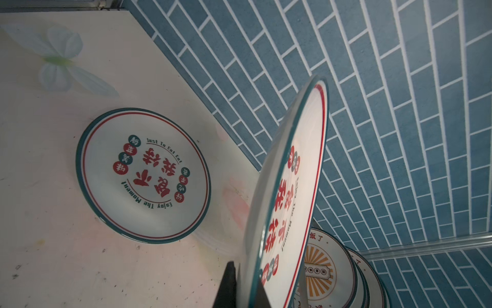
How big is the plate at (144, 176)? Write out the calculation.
Real span ≈ 19.0 cm
Edges: (103, 221), (183, 130)
Span in the image = √((183 - 103)² + (221 - 130)²) = 121 px
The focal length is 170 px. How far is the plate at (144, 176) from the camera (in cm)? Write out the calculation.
Depth = focal length · real span / span in the image = 170 · 19.0 / 121 = 26.7 cm
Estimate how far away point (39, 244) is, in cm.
16.1
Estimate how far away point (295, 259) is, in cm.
19.1
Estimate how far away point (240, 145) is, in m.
0.570
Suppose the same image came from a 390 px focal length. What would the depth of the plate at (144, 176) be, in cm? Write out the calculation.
Depth = focal length · real span / span in the image = 390 · 19.0 / 121 = 61.2 cm
